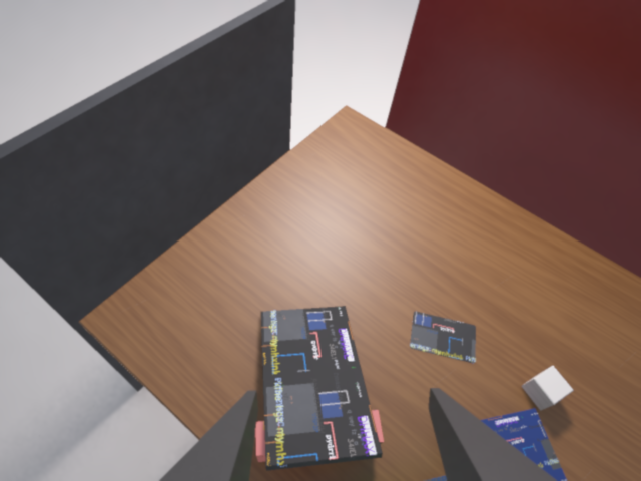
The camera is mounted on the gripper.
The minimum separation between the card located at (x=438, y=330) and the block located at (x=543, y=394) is 6.2 centimetres.
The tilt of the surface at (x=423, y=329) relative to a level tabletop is 0 deg.
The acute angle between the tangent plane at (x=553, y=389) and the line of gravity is 90 deg.
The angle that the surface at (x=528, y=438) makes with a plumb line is 90 deg.
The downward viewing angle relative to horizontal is 56 deg.
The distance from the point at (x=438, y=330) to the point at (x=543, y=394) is 14.1 centimetres.
